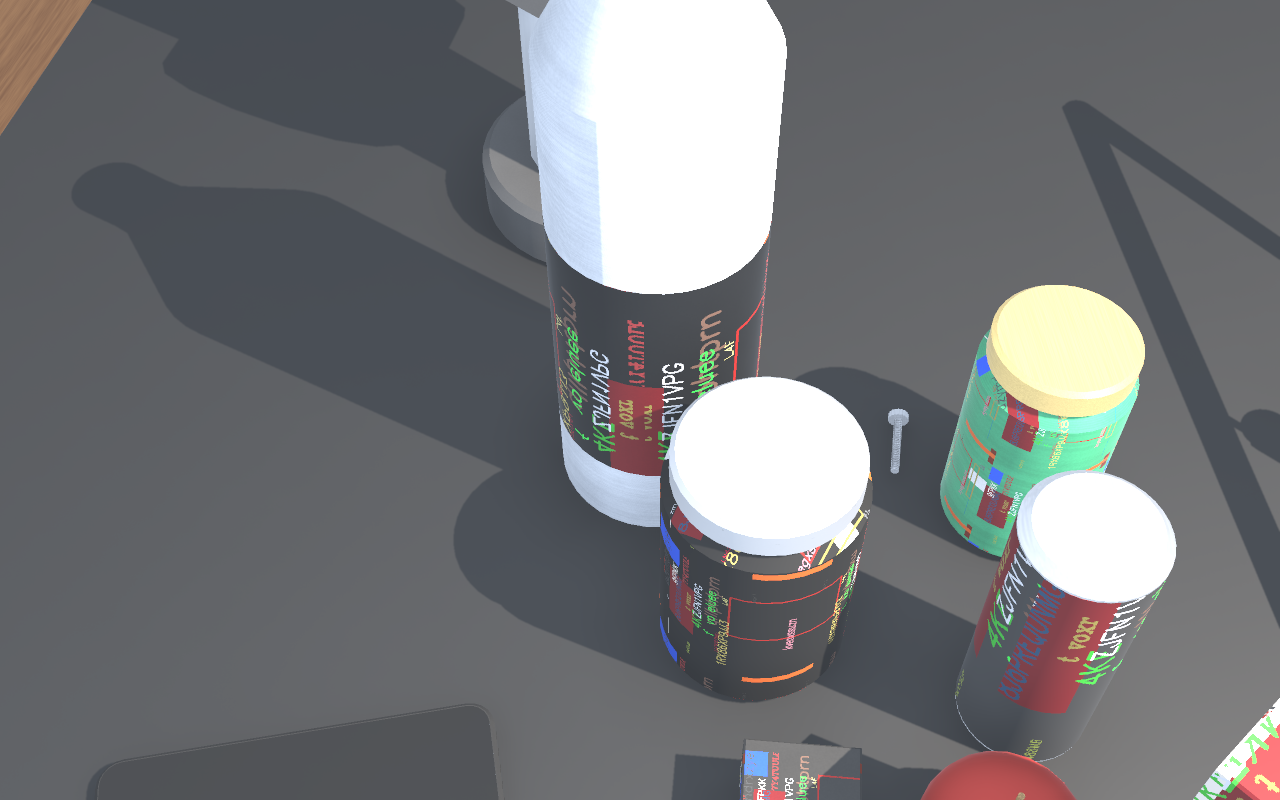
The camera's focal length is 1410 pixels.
<question>Calculate the distance from the can at (x=1062, y=611) to the bolt at (x=898, y=422).
1: 34.6cm
2: 11.6cm
3: 20.0cm
4: 6.7cm</question>
<answer>3</answer>
<question>Compute the depth of the can at (x=1062, y=611) in camera coordinates.
1: 47.5cm
2: 27.5cm</question>
<answer>1</answer>
<question>How much distance separates the camera from the jar at (x=761, y=535)?
1: 29.2cm
2: 48.9cm
3: 10.4cm
4: 17.5cm</question>
<answer>2</answer>
<question>At what distance from the camera does the surface at (x=767, y=649) appear?
1: 54.5cm
2: 25.0cm
3: 36.9cm</question>
<answer>1</answer>
<question>in the picture how much farther away the bolt at (x=898, y=422) is than the surface at (x=1106, y=594)
1: 20.1cm
2: 81.5cm
3: 40.5cm</question>
<answer>1</answer>
<question>What's the spatial distance between the jar at (x=761, y=535) and the surface at (x=524, y=301)?
1: 27.4cm
2: 54.5cm</question>
<answer>1</answer>
<question>In this photo, does the surface at (x=850, y=776) lie less than 130cm from the point the shot was taken from?
1: Yes
2: No</question>
<answer>1</answer>
<question>What is the distance between the camera and the surface at (x=827, y=416)?
1: 51.9cm
2: 26.1cm</question>
<answer>1</answer>
